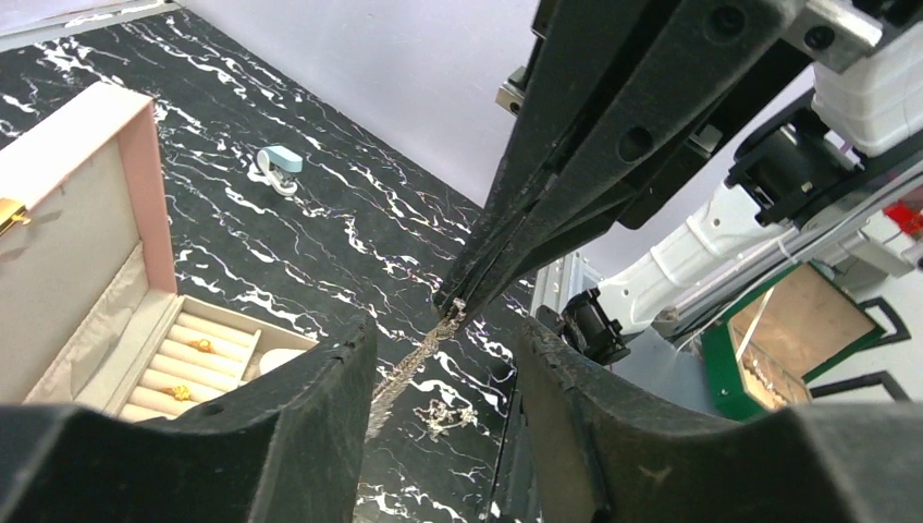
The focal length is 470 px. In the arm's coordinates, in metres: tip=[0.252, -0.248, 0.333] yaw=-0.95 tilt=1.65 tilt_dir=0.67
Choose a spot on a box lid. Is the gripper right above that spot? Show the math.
Box lid: at (72, 255)
Going straight down, the gripper lands: below the image
Gap right in the image ≈ -0.145 m
Gap up in the image ≈ 0.086 m
Image right, in the arm's axes = (cos(yaw), sin(yaw)) = (cos(-0.95), sin(-0.95)) = (0.582, -0.813)
Image up, in the arm's axes = (-sin(yaw), cos(yaw)) = (0.813, 0.582)
Move = gap right · image right + gap up · image up = -0.145 · (0.582, -0.813) + 0.086 · (0.813, 0.582) = (-0.014, 0.168) m
New position = tip + move = (0.252, -0.248) + (-0.014, 0.168) = (0.238, -0.080) m
Length of the move = √((-0.014)² + 0.168²) = 0.169 m
Lined up (within 0.02 m)? 0.169 ≥ 0.02, so no
